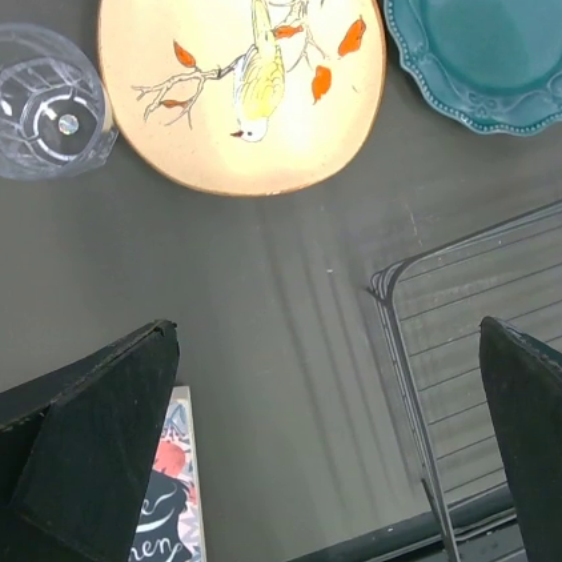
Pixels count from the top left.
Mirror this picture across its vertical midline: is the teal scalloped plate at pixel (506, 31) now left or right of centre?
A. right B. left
B
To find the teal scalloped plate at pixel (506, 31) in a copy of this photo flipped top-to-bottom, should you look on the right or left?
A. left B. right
B
